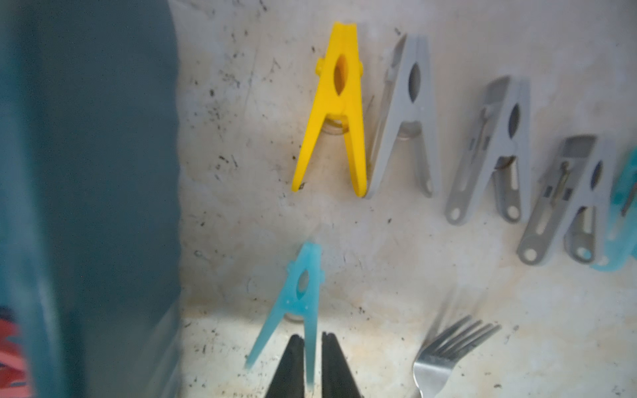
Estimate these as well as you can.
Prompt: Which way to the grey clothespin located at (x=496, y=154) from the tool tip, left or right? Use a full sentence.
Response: To bring the tool in line with the grey clothespin located at (x=496, y=154), nudge it right.

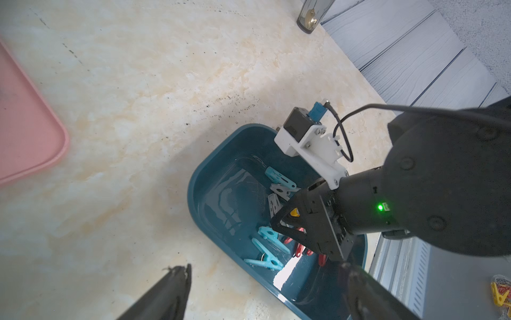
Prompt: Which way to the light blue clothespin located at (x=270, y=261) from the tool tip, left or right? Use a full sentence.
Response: To bring the tool in line with the light blue clothespin located at (x=270, y=261), nudge it right.

